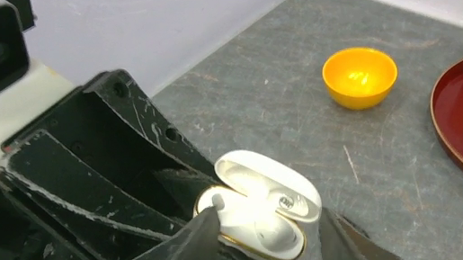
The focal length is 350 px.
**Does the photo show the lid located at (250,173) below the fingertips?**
no

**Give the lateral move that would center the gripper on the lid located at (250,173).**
0.8 cm to the left

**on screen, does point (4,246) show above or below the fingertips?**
below

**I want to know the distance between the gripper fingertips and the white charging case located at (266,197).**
1.8 cm

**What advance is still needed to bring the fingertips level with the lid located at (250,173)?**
2.1 cm

